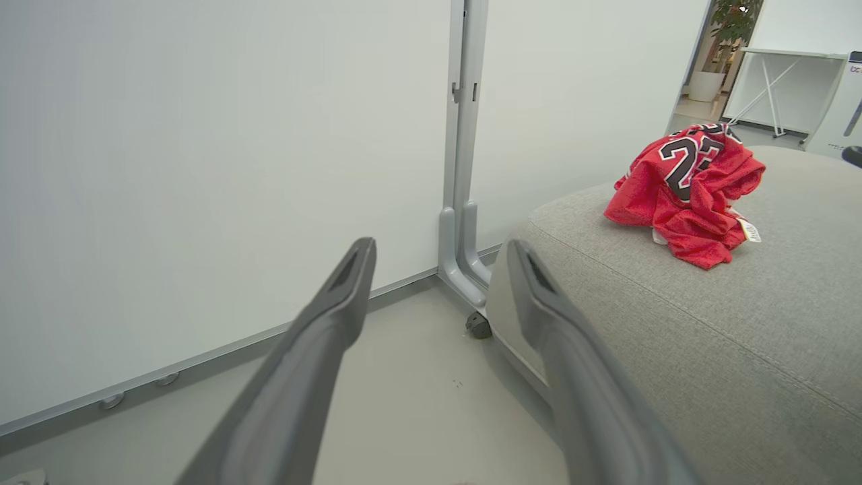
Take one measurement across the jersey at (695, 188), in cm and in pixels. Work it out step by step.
Real size: about 15.6 cm
Endpoints: (664, 244), (729, 129)
Size in the image = sqrt((729 - 664)^2 + (244 - 129)^2) = 132 px
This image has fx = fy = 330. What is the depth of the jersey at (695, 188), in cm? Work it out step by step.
Distance = focal length * real size / size in the image = 330 * 15.6 / 132 = 39.0 cm
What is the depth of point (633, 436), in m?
0.05
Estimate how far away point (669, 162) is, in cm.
38.6
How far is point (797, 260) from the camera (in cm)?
36.7
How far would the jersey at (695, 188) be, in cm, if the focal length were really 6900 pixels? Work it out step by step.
Distance = focal length * real size / size in the image = 6900 * 15.6 / 132 = 815.5 cm
